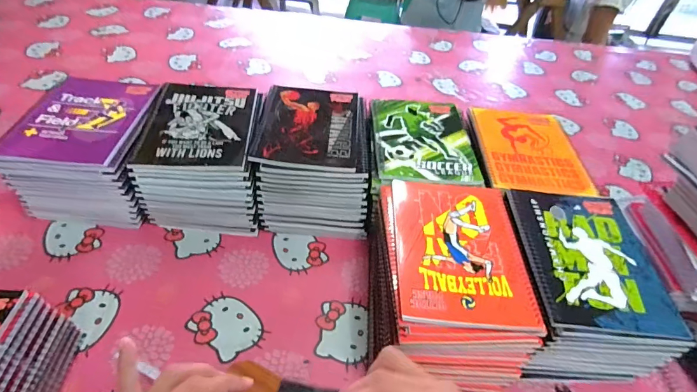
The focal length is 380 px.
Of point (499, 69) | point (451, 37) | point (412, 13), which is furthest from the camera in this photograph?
point (412, 13)

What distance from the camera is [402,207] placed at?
1.598 ft

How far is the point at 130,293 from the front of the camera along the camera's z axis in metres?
0.493

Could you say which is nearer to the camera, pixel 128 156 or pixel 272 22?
pixel 128 156

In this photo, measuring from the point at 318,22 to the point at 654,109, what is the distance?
94.4 centimetres

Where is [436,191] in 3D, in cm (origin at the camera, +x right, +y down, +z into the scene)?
(11.8, -0.6, 51.2)

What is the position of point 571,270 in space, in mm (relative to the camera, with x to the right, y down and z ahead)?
(259, 87, 442)

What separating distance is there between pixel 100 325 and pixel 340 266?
1.008ft

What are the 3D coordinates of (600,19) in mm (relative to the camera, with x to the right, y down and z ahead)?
(1445, -1012, 2186)

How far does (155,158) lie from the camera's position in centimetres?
51.0

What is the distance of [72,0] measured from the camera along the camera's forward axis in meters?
1.087

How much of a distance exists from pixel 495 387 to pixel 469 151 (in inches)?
12.74

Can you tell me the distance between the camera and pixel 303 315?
49.5cm

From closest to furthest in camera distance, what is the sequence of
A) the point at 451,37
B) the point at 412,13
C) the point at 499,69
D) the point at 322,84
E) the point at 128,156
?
the point at 128,156 < the point at 322,84 < the point at 499,69 < the point at 451,37 < the point at 412,13

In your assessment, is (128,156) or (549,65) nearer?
(128,156)

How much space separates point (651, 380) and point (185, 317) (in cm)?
59.2

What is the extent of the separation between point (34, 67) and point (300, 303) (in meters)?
0.820

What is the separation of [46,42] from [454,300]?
3.560 ft

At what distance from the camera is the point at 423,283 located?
412 mm

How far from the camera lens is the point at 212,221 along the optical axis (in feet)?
1.847

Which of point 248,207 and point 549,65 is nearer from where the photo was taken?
point 248,207

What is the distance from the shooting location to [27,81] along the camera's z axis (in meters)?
0.795

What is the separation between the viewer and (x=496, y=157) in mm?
577
